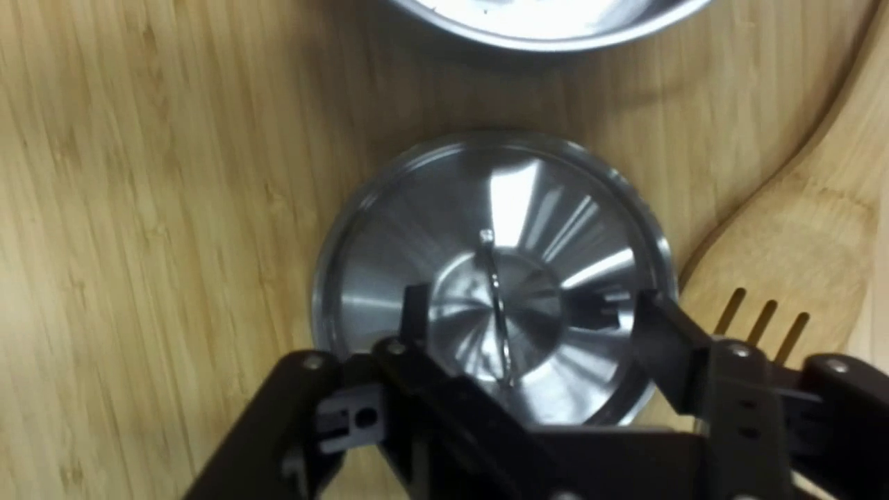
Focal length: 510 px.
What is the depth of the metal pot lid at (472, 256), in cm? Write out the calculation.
Actual size ≈ 10.2 cm
Endpoints: (344, 210), (632, 313)
Size in pixels = √((632 - 344)² + (313 - 210)²) = 306 px
Depth = focal length × actual size / size in pixels = 510 × 10.2 / 306 = 17.0 cm
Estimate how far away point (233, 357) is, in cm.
17.8
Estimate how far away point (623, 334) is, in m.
0.173
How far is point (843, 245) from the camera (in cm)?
16.8
